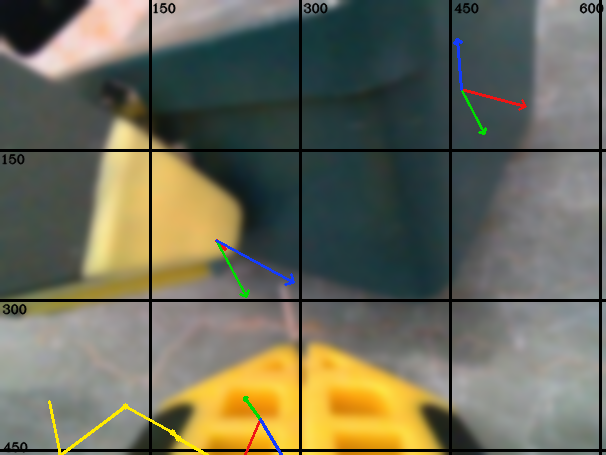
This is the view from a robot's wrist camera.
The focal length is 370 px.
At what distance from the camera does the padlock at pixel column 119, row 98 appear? roughly 4.1 inches
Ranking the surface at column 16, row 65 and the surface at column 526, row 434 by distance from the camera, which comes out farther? the surface at column 526, row 434
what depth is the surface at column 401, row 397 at roughly 2.6 inches
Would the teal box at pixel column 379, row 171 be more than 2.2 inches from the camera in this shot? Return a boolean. true
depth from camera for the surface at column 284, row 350 roughly 3.4 inches
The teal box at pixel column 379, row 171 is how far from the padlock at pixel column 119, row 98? roughly 3.0 inches
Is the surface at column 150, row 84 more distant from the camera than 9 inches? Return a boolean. false
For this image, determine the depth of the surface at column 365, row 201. roughly 3.3 inches
